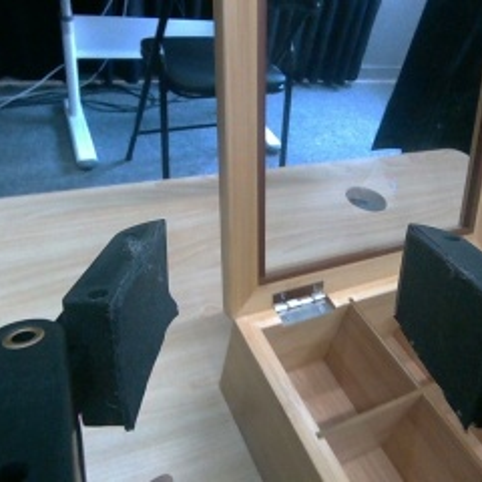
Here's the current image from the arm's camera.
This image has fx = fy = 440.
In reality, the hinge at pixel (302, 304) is 2.0 centimetres wide.
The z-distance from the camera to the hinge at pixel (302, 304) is 27.7 centimetres.
